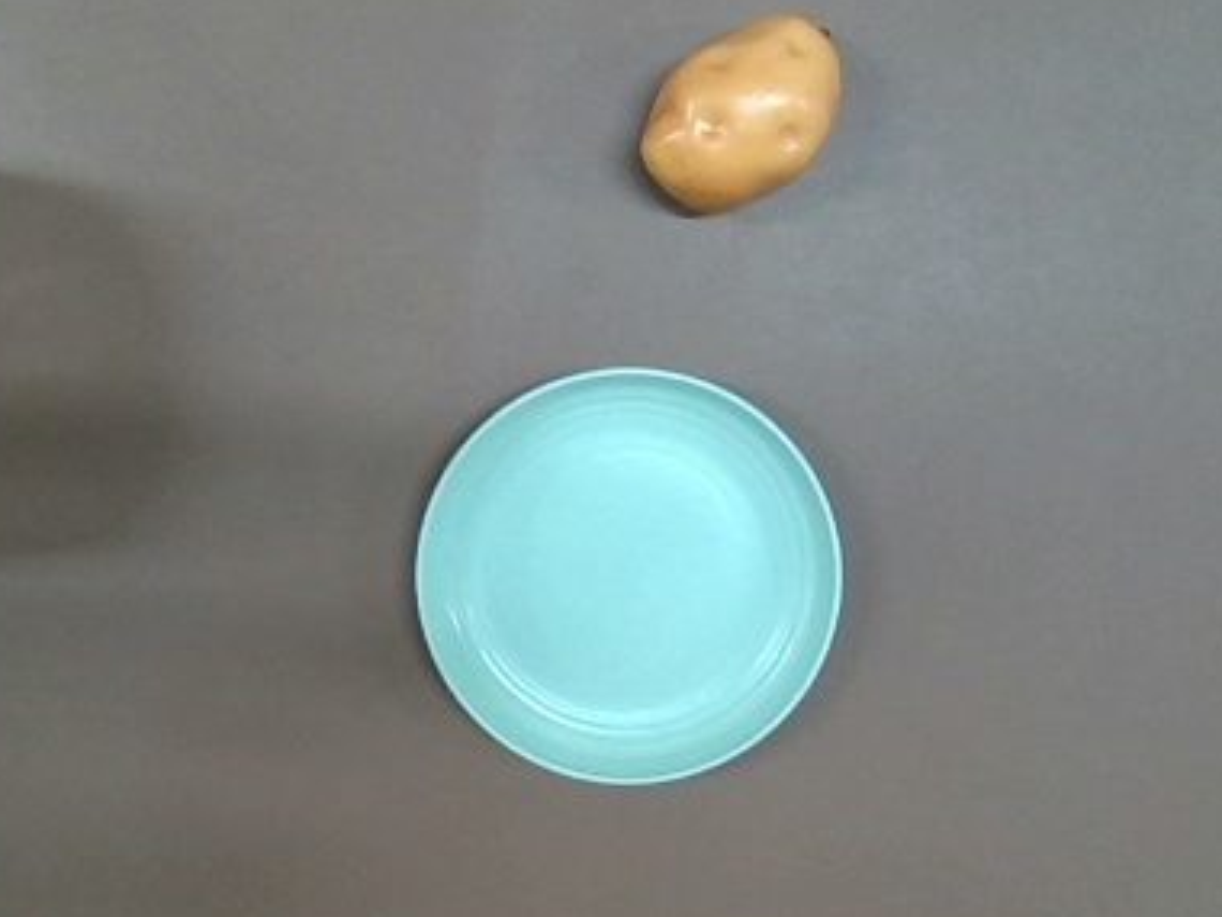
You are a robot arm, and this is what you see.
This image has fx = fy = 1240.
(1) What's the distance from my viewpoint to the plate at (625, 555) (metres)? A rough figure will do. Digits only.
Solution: 0.59
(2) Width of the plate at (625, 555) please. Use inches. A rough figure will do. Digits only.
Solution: 8
